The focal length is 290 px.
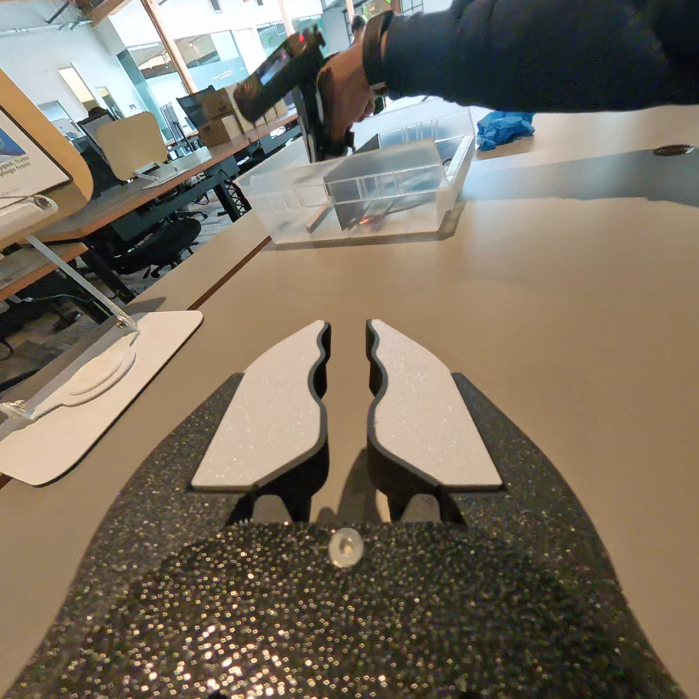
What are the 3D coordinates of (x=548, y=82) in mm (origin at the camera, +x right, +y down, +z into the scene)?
(186, -250, 274)

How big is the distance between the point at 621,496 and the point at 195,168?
2.063 m

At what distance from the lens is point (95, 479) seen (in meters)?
0.237

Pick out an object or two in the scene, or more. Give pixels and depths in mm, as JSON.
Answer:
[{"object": "small red light", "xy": [363, 221], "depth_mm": 393}, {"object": "blue cloth", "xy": [503, 128], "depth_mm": 523}, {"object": "dark round grommet", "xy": [675, 150], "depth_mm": 345}, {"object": "tan table", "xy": [492, 340], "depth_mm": 226}]

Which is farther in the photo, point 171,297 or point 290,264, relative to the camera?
point 171,297

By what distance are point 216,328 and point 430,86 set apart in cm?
36.7

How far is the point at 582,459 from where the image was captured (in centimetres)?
15.5

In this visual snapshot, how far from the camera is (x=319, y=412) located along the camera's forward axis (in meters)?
0.079

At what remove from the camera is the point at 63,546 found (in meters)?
0.204

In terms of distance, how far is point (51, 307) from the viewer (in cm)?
272.6

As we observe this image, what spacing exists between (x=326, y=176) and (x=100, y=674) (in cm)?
40.8

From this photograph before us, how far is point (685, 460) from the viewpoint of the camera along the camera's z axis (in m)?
0.143

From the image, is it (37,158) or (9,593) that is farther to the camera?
(37,158)

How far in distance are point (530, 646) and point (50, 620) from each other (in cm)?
26.7

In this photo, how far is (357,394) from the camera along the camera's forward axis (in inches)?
8.87

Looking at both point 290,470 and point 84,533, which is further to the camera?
point 84,533

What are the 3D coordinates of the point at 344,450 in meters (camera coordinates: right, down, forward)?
(-0.004, 0.068, 0.196)

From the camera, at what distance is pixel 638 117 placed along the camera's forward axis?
444 millimetres
